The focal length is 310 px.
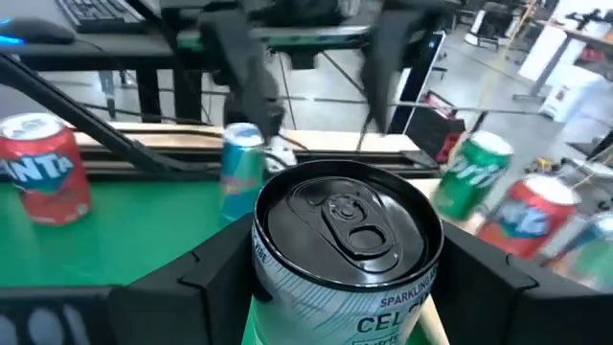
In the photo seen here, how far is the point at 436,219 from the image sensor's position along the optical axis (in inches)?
3.54

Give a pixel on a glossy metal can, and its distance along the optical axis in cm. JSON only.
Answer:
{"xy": [347, 251], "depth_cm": 8.1}

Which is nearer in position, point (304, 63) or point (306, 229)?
point (306, 229)

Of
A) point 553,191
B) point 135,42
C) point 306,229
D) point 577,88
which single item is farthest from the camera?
point 577,88

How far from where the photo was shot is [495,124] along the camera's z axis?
350.7 centimetres

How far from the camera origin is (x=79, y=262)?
1.101 feet

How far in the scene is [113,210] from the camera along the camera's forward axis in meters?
0.401

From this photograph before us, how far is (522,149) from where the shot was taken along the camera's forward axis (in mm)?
3103

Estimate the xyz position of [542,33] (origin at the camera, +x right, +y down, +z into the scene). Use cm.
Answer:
(308.7, -187.9, 406.8)

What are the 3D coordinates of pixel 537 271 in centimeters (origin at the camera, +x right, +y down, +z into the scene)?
(4.9, 2.1, 6.6)

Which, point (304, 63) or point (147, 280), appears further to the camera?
point (304, 63)

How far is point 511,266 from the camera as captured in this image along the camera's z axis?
0.222 ft

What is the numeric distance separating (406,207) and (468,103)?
4028mm

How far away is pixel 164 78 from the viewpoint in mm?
806

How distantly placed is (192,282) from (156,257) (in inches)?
13.67

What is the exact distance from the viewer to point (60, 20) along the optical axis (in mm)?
707

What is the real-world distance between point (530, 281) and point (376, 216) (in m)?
0.039

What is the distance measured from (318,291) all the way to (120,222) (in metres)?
0.398
